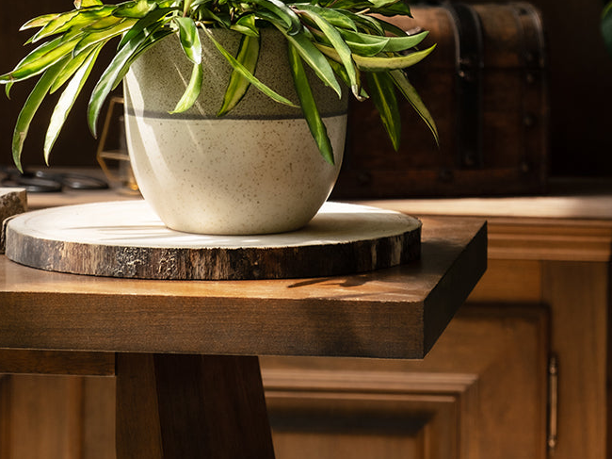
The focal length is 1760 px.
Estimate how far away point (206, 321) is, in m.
1.045
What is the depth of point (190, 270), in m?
1.101
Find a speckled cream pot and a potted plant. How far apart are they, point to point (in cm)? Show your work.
Speckled cream pot: at (230, 146), depth: about 115.7 cm
Potted plant: at (228, 81), depth: about 115.7 cm
Gap across the image: about 4.3 cm
Depth gap = 115.7 - 115.7 = 0.0 cm
Distance = sqrt(gap across the image^2 + depth gap^2) = sqrt(4.3^2 + 0.0^2) = 4.3 cm
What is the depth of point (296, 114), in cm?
116.5
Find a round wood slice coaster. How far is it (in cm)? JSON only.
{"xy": [209, 254], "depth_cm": 110.3}
